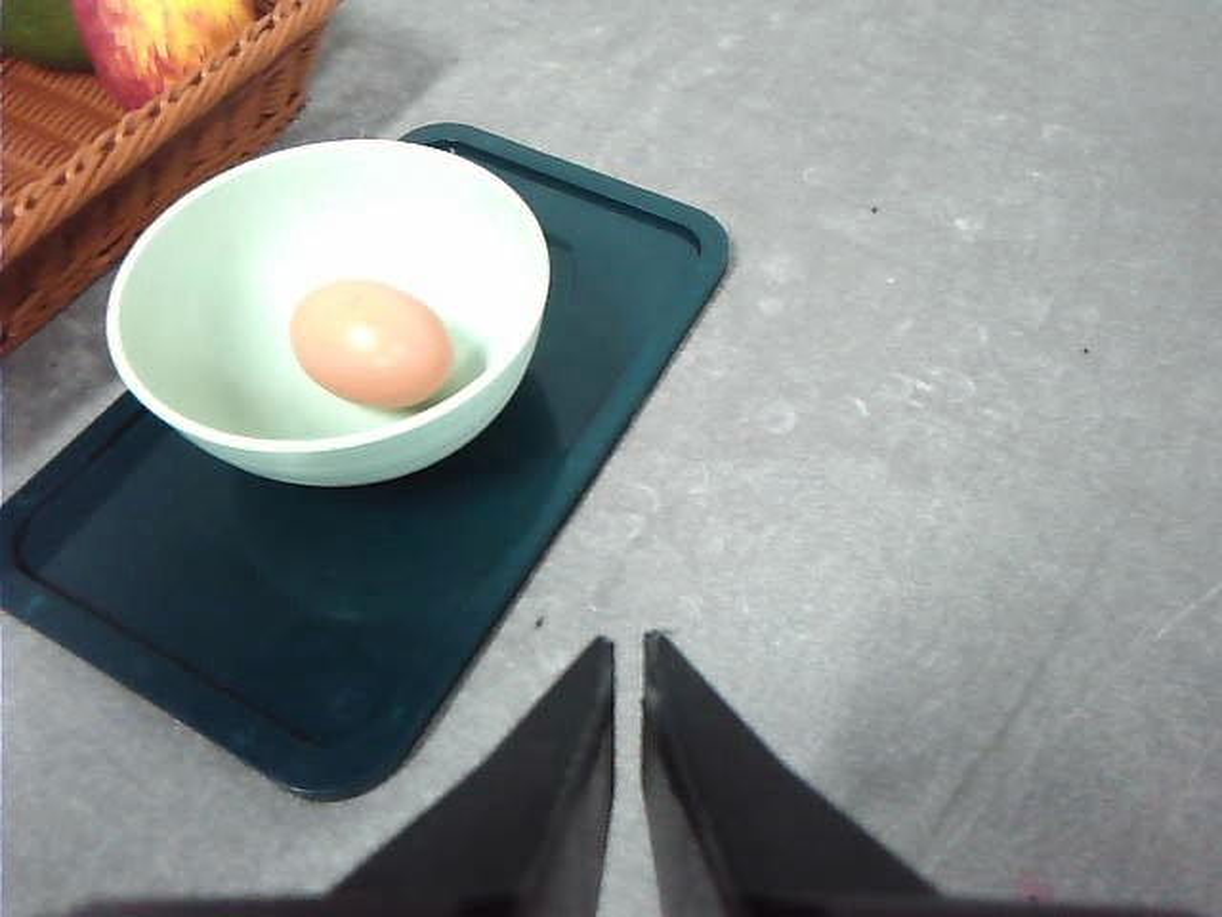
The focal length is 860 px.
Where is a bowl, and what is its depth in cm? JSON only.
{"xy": [231, 409], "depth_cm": 27.6}
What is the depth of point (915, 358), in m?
0.338
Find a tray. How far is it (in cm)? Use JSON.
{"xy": [480, 575], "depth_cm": 27.9}
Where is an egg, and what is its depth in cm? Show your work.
Pixel: (373, 342)
Opposite edges: (295, 313), (449, 375)
Span in the image = sqrt((449 - 295)^2 + (375 - 313)^2) = 166 px
True span: about 5.2 cm
Distance from the camera = focal length * true span / span in the image = 860 * 5.2 / 166 = 26.9 cm
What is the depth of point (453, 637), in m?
0.265
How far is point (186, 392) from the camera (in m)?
0.260
